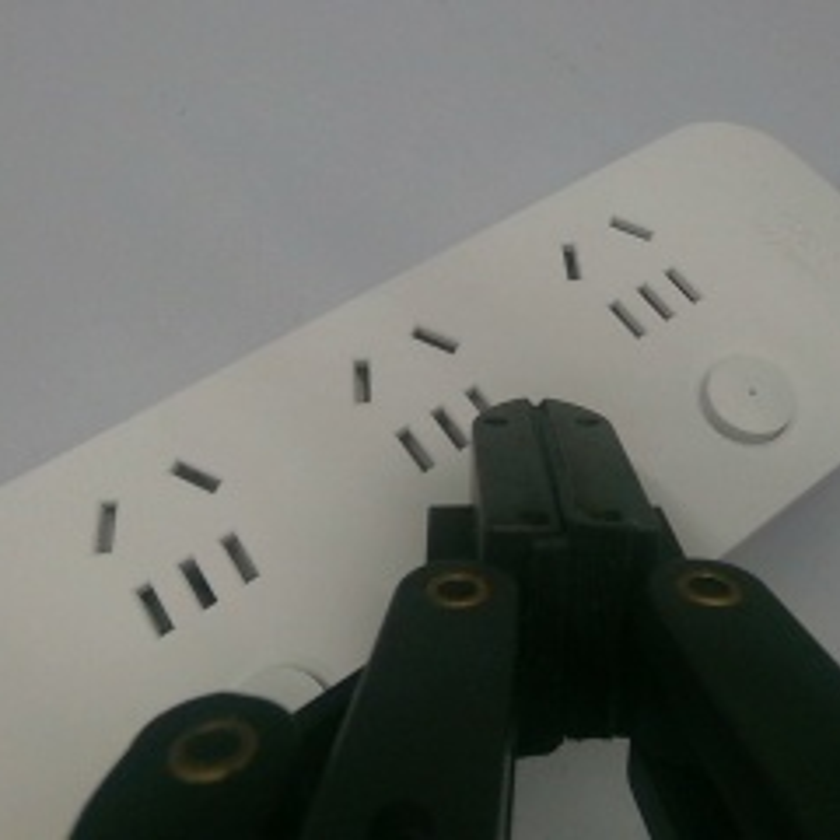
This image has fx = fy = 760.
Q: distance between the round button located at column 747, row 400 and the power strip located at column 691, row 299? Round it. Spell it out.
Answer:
two centimetres
